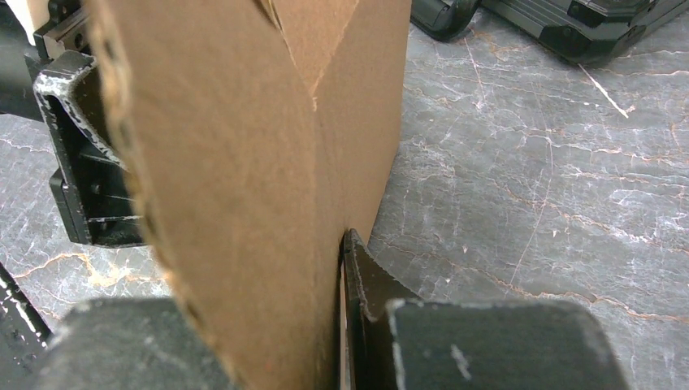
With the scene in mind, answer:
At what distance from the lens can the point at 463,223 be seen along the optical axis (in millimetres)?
239

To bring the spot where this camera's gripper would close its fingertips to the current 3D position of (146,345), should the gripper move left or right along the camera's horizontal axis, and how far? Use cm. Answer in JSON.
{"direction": "left", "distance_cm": 1.6}

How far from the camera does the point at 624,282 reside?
0.20 meters

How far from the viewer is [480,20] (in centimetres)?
32.3

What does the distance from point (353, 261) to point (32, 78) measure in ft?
0.49

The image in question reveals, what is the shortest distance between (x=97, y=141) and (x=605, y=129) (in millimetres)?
307

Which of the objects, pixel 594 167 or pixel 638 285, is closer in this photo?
pixel 638 285

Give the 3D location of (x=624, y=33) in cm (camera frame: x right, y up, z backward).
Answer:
(19.2, 11.1, -23.7)

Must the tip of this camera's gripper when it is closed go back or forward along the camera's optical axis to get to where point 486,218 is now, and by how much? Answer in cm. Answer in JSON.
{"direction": "forward", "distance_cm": 8.8}

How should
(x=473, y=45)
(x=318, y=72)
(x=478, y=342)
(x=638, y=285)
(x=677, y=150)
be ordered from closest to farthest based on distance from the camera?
(x=478, y=342) → (x=318, y=72) → (x=638, y=285) → (x=677, y=150) → (x=473, y=45)

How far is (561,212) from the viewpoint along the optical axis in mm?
230

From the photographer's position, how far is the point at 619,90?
263 millimetres

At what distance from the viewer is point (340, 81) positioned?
0.11 m

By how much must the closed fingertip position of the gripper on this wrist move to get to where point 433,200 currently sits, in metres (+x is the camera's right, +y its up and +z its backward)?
(0.066, 0.014, -0.101)

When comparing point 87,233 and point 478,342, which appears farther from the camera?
point 87,233

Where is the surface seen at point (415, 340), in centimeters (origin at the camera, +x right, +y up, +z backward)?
(0.7, -1.3, -3.1)

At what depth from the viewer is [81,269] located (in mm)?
279

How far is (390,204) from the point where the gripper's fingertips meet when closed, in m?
0.11

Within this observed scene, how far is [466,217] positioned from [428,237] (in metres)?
0.03

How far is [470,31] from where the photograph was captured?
31.9 cm

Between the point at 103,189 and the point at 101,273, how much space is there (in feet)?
0.49

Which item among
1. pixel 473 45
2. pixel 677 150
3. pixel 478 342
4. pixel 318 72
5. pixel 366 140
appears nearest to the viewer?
pixel 478 342

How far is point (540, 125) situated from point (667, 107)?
0.09 m

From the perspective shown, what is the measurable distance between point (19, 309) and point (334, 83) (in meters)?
0.32

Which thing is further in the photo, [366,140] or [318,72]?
[366,140]

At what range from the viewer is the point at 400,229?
0.24 m

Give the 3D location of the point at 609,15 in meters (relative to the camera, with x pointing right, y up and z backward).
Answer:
(0.175, 0.118, -0.227)
